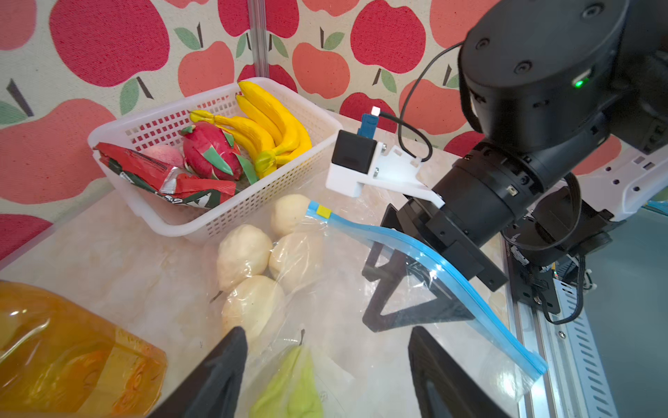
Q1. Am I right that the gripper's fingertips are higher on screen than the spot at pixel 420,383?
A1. Yes.

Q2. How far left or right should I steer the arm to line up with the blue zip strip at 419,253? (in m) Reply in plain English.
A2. Seen from the wrist camera, the blue zip strip at 419,253 is offset from the fingertips by 0.057 m right.

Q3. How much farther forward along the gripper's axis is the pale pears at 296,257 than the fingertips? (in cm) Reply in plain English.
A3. Along where the gripper points, the separation between its tips and the pale pears at 296,257 is 19.6 cm.

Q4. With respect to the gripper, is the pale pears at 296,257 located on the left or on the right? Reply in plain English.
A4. The side of the gripper that the pale pears at 296,257 is on is the left.

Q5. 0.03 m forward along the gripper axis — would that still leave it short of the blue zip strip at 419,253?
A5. yes

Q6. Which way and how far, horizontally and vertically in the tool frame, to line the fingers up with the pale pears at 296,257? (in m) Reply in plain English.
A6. In the tool frame, pointing the fingers straight at the pale pears at 296,257 calls for a shift of 0.045 m left and 0.120 m down.

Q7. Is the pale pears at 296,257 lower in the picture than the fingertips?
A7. No.

